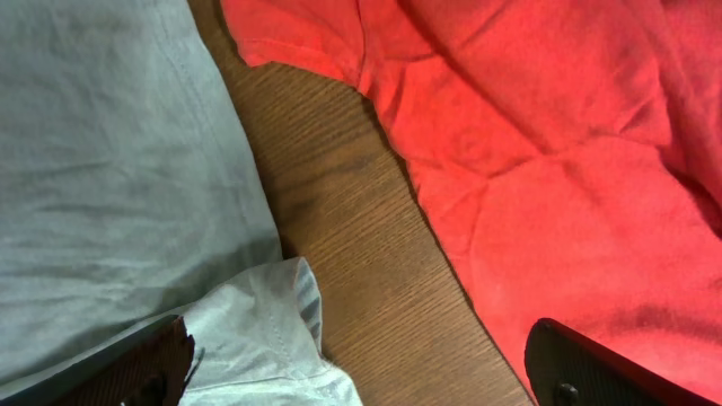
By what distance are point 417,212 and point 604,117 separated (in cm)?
9.8

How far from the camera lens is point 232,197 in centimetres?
19.2

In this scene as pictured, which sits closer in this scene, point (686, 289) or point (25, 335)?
point (686, 289)

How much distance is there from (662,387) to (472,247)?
126 millimetres

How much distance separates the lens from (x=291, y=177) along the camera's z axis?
19.0cm

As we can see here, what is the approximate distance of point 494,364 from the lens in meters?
0.19

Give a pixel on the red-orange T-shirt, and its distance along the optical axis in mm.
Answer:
(542, 169), 179 mm

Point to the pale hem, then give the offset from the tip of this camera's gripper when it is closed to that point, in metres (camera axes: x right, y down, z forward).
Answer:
[261,328], offset (-0.050, 0.031, 0.094)

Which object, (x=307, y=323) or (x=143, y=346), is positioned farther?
(x=307, y=323)

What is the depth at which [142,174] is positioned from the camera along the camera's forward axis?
0.19 metres

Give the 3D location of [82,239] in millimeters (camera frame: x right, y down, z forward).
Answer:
(-149, 20, 196)

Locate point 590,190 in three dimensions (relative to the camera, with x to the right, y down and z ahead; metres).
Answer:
(0.114, -0.006, 0.178)

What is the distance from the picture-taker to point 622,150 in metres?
0.17

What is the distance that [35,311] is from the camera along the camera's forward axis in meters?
0.20

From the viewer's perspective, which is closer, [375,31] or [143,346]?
[143,346]

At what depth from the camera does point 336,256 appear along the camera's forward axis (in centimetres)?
19.2

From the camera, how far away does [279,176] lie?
0.625 ft

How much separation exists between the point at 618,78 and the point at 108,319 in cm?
28.7

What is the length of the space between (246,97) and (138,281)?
0.12 metres
